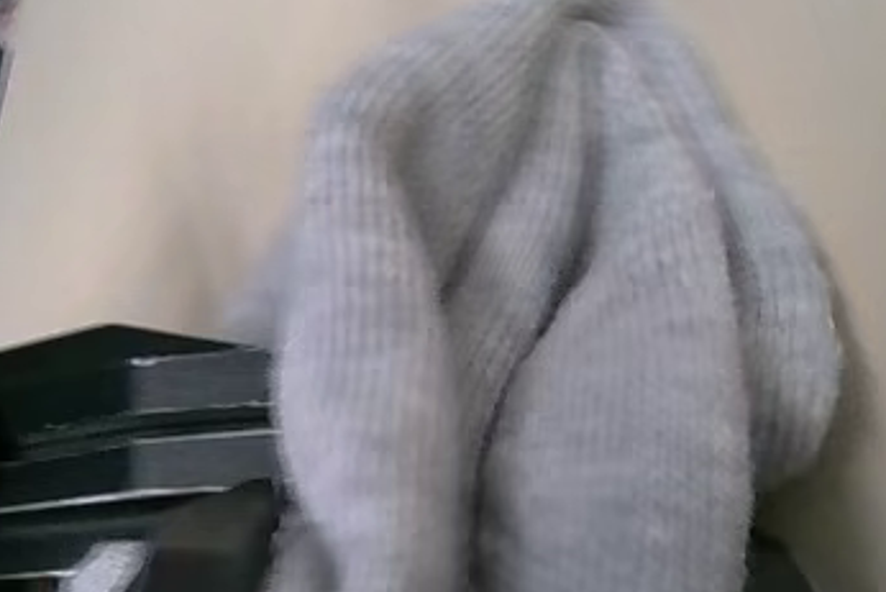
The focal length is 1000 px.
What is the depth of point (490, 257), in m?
0.091
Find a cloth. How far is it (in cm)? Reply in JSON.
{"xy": [536, 306], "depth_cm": 8.8}
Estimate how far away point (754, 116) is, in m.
0.095
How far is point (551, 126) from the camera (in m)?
0.098
